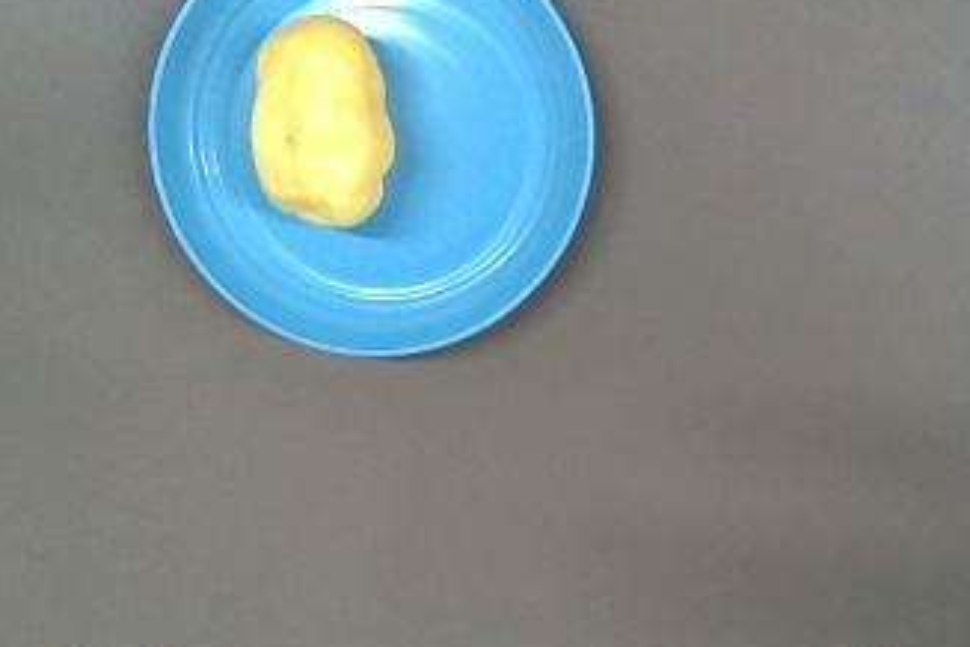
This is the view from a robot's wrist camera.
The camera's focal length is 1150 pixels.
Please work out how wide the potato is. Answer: I'd say 58 millimeters.
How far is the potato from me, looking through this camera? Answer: Its depth is about 480 millimeters.
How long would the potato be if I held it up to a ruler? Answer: Around 88 millimeters long.
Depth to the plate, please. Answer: The depth is 529 millimeters.
